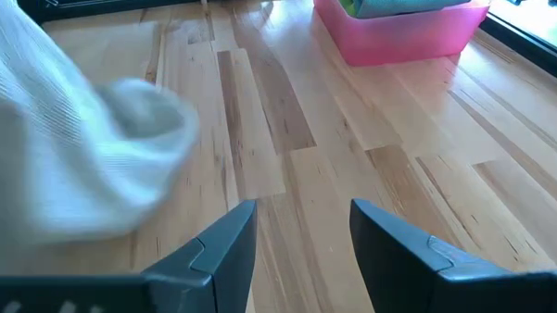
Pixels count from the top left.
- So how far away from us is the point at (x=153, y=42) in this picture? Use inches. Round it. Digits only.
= 19
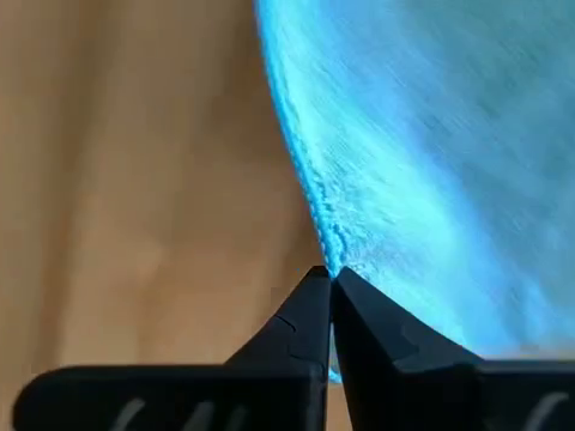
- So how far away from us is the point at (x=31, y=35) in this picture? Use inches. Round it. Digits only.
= 5
